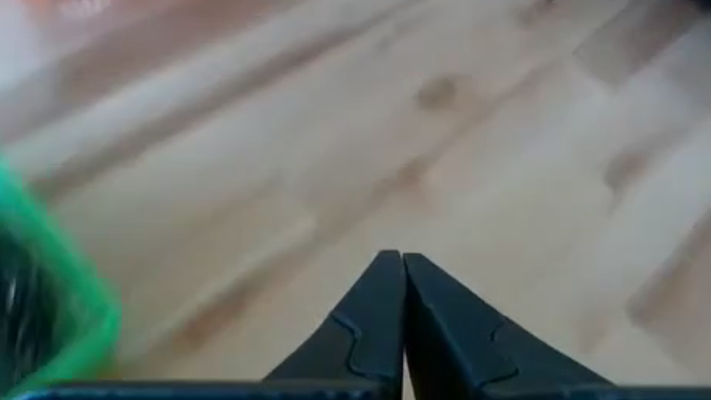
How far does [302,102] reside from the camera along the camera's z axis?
288 mm

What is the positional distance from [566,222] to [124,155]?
0.238 meters

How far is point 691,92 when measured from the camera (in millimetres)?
334

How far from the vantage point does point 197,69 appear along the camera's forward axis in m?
0.287

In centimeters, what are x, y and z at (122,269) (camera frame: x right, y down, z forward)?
(-10.9, 3.2, 23.5)

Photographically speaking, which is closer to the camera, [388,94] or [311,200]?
[311,200]

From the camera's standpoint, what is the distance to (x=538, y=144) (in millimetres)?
298

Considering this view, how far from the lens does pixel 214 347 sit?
0.226 metres

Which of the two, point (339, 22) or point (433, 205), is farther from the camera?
point (339, 22)

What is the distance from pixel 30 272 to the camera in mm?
205

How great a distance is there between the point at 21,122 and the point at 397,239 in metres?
0.204

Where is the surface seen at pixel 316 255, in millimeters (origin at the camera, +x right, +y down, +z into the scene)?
(-19, 27, 251)

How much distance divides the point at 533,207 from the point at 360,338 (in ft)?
0.769

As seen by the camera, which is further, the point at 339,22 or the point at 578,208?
the point at 339,22

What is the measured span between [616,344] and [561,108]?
14.1cm

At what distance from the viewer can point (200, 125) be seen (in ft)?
0.893

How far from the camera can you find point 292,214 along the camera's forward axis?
0.258 m
